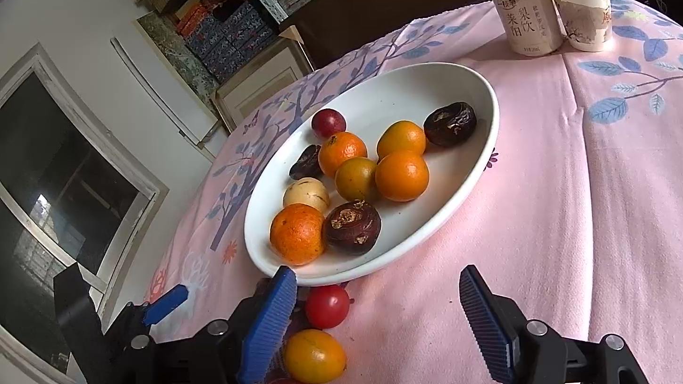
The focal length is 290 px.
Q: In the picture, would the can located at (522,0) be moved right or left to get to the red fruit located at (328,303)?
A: left
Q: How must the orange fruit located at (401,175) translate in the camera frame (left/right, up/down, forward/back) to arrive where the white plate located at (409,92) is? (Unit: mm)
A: right by 18, up by 99, forward by 110
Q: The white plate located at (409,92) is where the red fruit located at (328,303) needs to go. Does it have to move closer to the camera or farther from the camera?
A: farther
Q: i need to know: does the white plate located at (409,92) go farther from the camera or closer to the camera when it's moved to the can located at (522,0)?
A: closer
